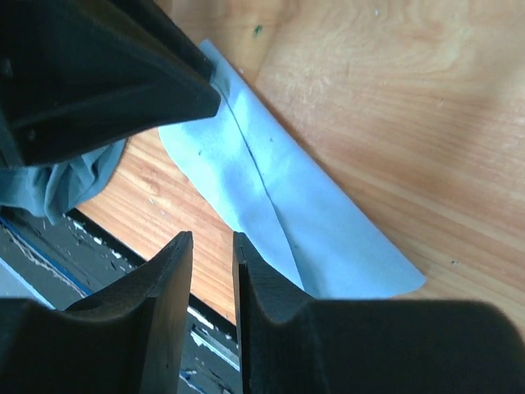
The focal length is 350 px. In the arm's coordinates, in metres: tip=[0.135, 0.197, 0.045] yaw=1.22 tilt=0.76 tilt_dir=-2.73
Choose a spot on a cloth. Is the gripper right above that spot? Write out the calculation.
Cloth: pixel (253, 174)
Where the gripper would land: (248, 216)
Offset right in the picture ≈ 0.003 m
Offset up in the picture ≈ 0.022 m
Picture right, in the arm's axes = (cos(yaw), sin(yaw)) = (cos(1.22), sin(1.22)) = (0.344, 0.939)
Picture up, in the arm's axes = (-sin(yaw), cos(yaw)) = (-0.939, 0.344)
Move = offset right × picture right + offset up × picture up = 0.003 × (0.344, 0.939) + 0.022 × (-0.939, 0.344) = (-0.020, 0.010) m
Goal = tip + move = (0.135, 0.197) + (-0.020, 0.010) = (0.115, 0.207) m
Length of the move = √((-0.020)² + 0.010²) = 0.022 m
Lined up (within 0.02 m)? 0.022 ≥ 0.02, so no
